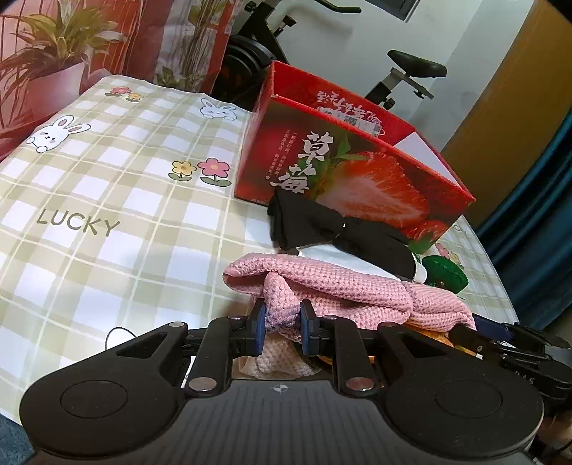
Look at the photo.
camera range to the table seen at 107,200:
0.230 meters
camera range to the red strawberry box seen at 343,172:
0.278 meters
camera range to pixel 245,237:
0.273 meters
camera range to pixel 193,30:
0.580 meters
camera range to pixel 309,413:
0.051 meters
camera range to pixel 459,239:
0.501 meters
